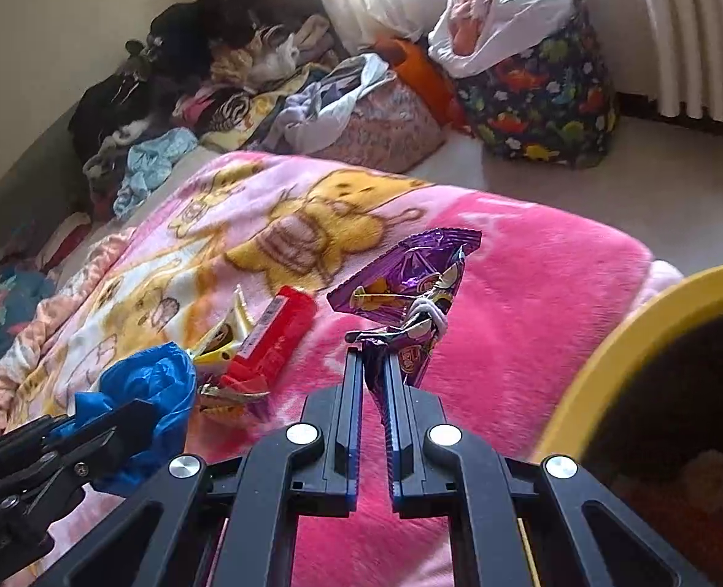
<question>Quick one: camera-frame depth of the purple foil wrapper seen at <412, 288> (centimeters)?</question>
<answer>14.0 centimeters</answer>
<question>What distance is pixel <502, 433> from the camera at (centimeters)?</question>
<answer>18.2 centimeters</answer>
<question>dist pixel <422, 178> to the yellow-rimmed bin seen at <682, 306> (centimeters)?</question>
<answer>125.9 centimeters</answer>
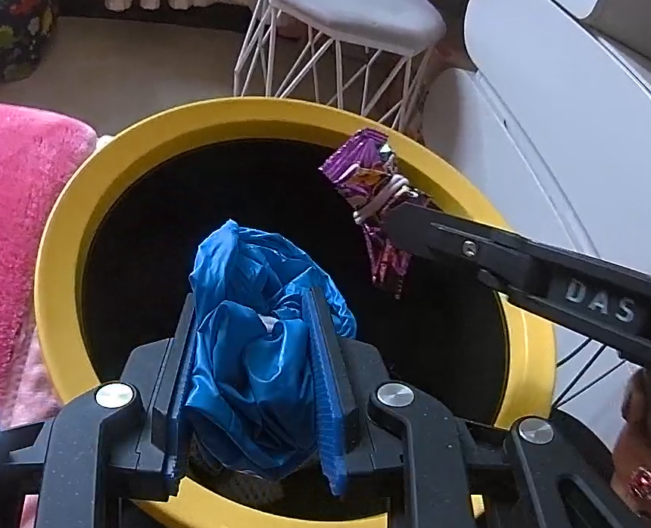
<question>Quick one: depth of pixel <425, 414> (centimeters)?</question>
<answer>7.8 centimeters</answer>
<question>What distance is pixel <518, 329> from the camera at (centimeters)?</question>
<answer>25.5 centimeters</answer>
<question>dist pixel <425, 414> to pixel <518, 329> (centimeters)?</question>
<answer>20.1 centimeters</answer>
